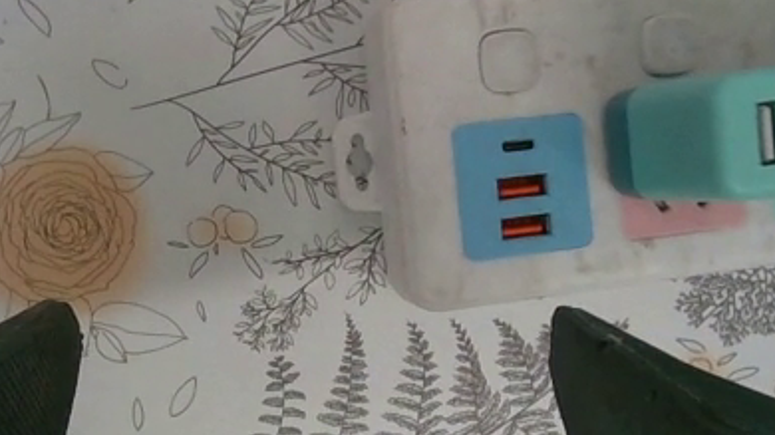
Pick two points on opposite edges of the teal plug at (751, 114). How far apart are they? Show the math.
Actual size ≈ 2.5 cm
Opposite edges: (746, 70), (762, 198)
Size in pixels = √((762 - 746)² + (198 - 70)²) = 129 px
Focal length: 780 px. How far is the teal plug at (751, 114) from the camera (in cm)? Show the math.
Depth = focal length × actual size / size in pixels = 780 × 2.5 / 129 = 15.1 cm
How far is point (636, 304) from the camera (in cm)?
23.0
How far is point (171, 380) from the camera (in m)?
0.217
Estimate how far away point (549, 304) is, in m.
0.227
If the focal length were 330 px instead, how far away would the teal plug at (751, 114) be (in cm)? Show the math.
Depth = focal length × actual size / size in pixels = 330 × 2.5 / 129 = 6.4 cm
